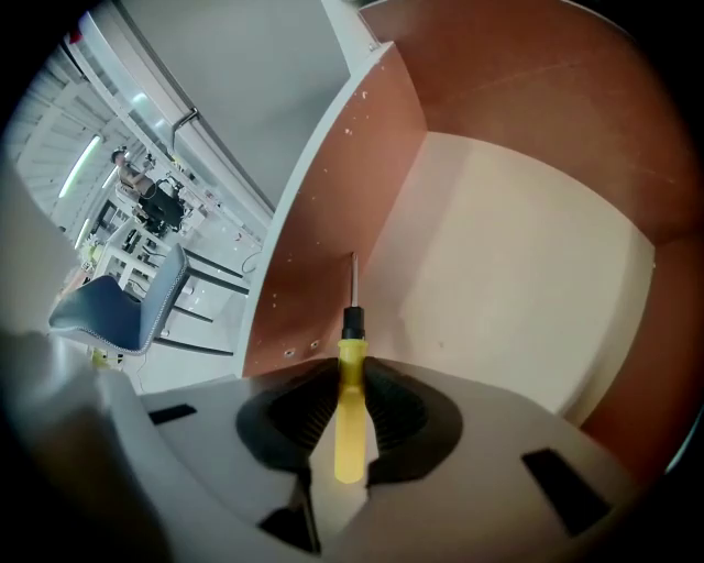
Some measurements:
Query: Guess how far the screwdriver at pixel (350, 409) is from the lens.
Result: 10.6 centimeters
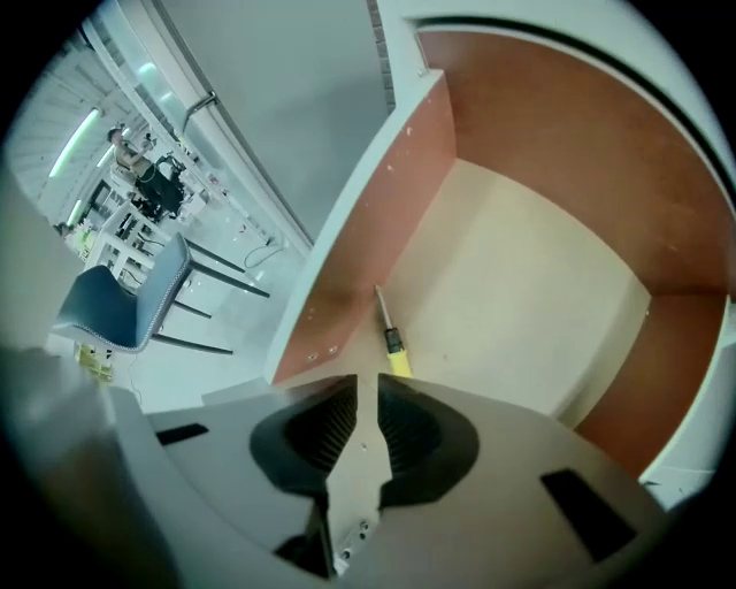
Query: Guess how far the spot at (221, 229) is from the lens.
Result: 129.5 centimeters
